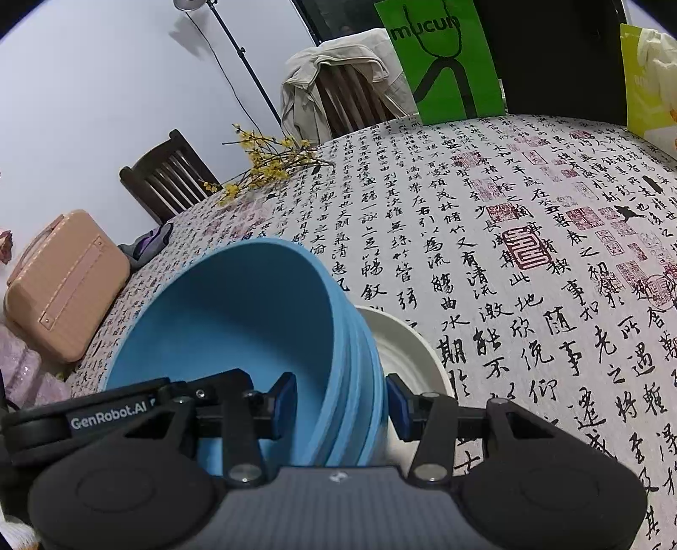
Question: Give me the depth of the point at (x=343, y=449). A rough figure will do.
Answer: Looking through the camera, the point at (x=343, y=449) is about 82 mm away.

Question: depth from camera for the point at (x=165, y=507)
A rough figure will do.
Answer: The distance from the camera to the point at (x=165, y=507) is 37 mm.

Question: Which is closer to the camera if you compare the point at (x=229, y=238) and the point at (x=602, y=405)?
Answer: The point at (x=229, y=238) and the point at (x=602, y=405) differ in depth, and the closer of them is the point at (x=602, y=405).

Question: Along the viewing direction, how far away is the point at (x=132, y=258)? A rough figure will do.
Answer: As far as I can tell, the point at (x=132, y=258) is 692 mm from the camera.

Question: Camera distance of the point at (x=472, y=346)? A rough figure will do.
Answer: From the viewpoint of this photo, the point at (x=472, y=346) is 220 mm away.

